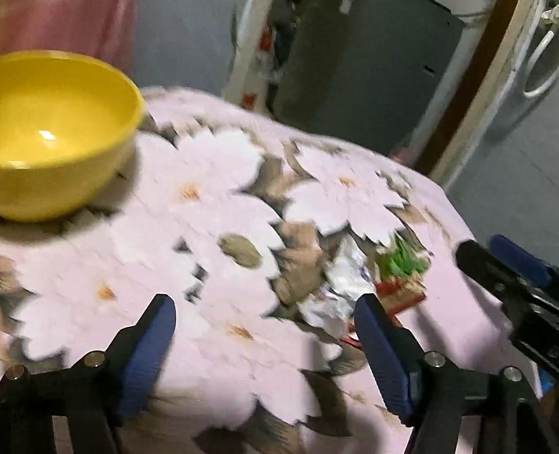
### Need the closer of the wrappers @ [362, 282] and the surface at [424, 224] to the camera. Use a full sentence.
Weighing the wrappers @ [362, 282] against the surface at [424, 224] for camera distance, the nearer is the wrappers @ [362, 282].

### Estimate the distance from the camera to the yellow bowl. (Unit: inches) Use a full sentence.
In camera coordinates, the yellow bowl has a depth of 6.5 in.

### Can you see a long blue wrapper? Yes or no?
No

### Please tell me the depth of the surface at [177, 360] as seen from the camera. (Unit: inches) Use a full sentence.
The image puts the surface at [177, 360] at a depth of 4.7 in.

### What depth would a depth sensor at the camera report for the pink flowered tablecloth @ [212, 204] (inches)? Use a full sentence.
Looking through the camera, the pink flowered tablecloth @ [212, 204] is about 7.6 in away.

